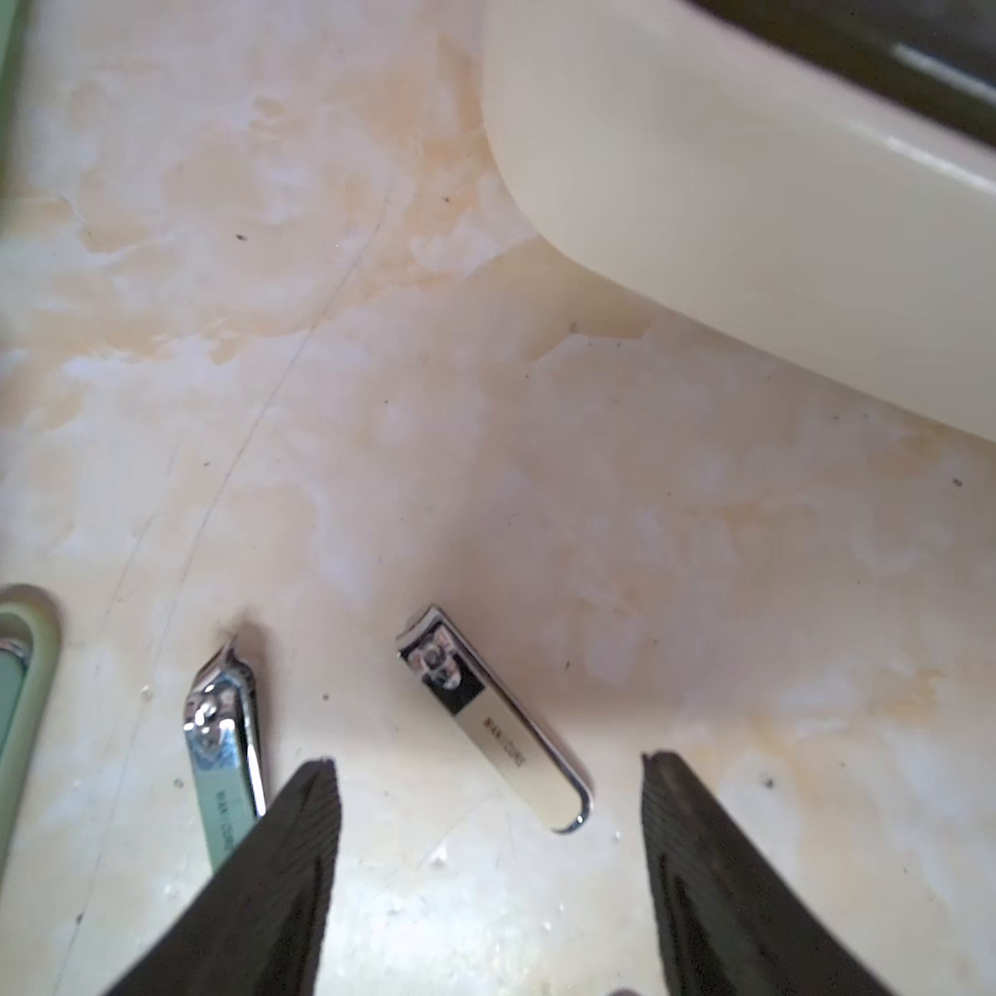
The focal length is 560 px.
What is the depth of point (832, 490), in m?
0.14
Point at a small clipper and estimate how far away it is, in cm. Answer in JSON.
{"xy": [441, 658], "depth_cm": 12.8}
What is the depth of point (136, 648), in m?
0.13
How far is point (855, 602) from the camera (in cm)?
13.7
